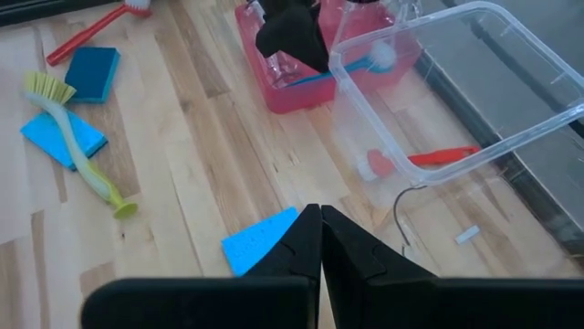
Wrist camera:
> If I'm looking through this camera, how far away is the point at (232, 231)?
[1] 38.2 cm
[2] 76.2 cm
[1]
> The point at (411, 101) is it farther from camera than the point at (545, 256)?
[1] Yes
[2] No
[1]
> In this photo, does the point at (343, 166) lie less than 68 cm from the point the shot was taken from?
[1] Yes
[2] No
[1]
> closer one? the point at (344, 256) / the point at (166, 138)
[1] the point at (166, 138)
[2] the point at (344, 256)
[2]
